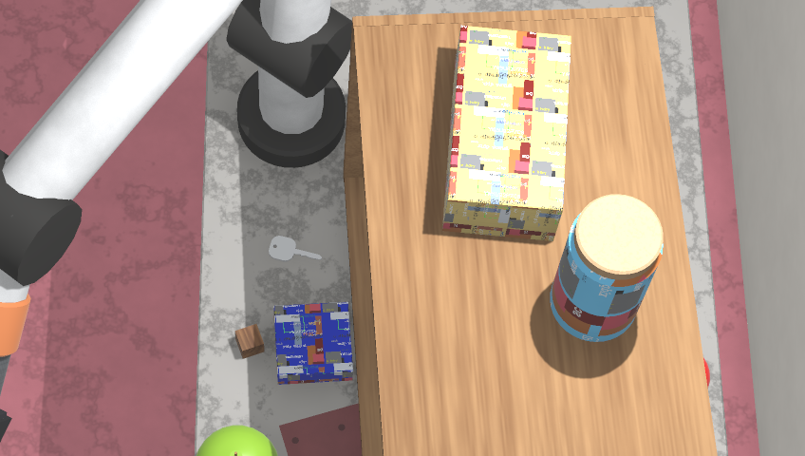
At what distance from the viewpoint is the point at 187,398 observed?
2.566m

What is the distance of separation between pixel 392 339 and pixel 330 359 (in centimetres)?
31.5

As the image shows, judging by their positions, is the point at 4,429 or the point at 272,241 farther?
the point at 272,241

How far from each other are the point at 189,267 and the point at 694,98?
84.8 centimetres

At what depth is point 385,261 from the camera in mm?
1640

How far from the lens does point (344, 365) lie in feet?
6.283

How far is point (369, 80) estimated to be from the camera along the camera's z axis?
1.712 meters

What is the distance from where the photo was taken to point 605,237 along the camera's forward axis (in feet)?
4.917

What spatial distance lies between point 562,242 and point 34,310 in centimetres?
115.0

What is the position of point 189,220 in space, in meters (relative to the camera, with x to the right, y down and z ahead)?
(-0.298, -0.010, 2.674)

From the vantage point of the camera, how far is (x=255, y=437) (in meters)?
1.838

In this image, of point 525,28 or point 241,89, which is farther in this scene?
point 241,89

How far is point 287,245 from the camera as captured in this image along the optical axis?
1992mm

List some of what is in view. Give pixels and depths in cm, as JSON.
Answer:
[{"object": "jar", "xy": [607, 267], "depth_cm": 148.8}, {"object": "cube", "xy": [250, 341], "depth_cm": 192.5}]

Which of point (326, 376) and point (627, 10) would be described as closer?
point (627, 10)

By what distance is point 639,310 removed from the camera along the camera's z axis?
5.362 ft

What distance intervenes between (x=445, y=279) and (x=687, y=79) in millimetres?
583

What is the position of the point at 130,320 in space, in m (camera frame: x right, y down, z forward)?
(-0.371, 0.126, 2.608)
